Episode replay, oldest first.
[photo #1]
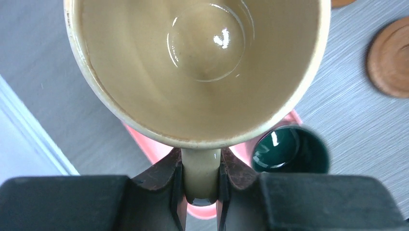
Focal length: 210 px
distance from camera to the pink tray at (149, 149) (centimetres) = 34
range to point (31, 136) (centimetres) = 36
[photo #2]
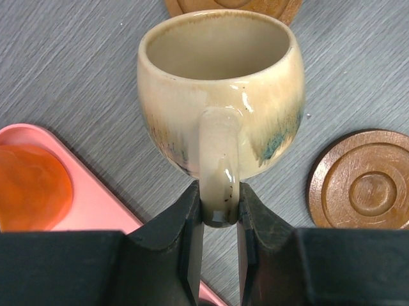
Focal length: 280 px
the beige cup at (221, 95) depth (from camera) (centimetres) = 13
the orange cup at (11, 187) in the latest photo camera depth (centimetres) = 19
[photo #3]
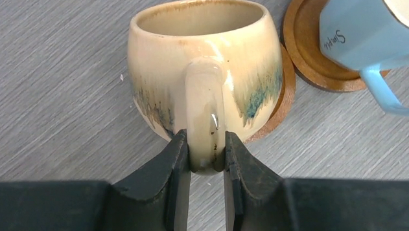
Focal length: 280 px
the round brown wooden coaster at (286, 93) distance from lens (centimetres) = 24
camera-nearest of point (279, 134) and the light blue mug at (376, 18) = light blue mug at (376, 18)
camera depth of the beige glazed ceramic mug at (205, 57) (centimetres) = 13
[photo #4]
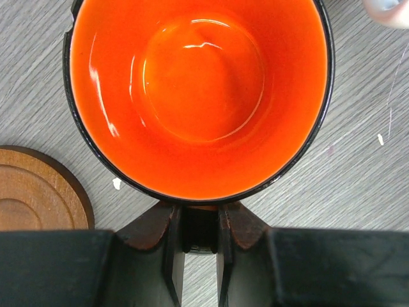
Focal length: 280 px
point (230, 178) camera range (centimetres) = 11
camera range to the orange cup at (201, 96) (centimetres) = 13
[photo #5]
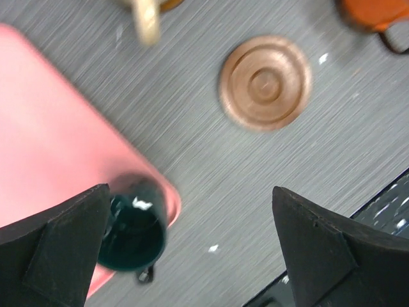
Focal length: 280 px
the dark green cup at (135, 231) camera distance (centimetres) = 30
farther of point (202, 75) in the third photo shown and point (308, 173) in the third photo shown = point (308, 173) in the third photo shown
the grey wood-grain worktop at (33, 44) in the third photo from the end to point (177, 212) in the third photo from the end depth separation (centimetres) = 17
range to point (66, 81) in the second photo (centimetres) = 24
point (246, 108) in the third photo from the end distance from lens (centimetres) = 15
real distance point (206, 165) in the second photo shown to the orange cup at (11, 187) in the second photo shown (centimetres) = 15
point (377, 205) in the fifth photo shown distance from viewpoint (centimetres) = 38
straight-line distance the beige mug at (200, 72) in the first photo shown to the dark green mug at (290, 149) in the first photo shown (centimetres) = 23
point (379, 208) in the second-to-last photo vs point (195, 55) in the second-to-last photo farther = point (379, 208) in the second-to-last photo
